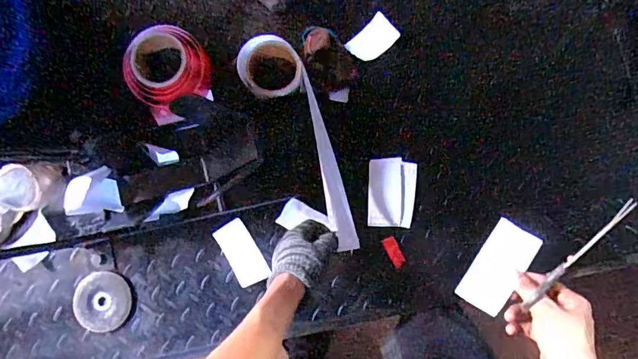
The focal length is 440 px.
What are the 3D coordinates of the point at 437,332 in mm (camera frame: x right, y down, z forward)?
(187, 242, 699)

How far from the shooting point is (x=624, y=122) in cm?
80.9

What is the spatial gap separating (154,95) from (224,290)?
0.334 metres

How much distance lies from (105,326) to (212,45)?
0.497 metres

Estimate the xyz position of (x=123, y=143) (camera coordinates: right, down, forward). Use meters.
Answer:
(-0.325, -0.059, 0.737)

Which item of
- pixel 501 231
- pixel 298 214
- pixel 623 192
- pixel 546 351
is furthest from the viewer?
pixel 623 192

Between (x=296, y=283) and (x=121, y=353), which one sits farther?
(x=121, y=353)

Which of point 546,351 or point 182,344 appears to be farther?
point 182,344

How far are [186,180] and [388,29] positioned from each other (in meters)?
0.413

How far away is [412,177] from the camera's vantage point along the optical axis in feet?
2.384

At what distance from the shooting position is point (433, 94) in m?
0.825

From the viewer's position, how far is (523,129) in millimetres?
874

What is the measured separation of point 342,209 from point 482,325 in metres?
0.275

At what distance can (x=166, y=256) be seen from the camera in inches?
28.77

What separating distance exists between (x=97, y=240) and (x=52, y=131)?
190 mm

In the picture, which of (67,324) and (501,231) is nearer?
(501,231)

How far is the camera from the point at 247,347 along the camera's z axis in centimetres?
43.3

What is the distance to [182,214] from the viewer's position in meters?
0.727

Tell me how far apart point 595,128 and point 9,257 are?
1052 millimetres

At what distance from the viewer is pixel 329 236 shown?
606 mm

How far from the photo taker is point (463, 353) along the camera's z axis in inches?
26.56

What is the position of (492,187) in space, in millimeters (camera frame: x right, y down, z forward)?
(356, 16, 911)

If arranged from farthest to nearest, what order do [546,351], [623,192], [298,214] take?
[623,192] > [298,214] > [546,351]
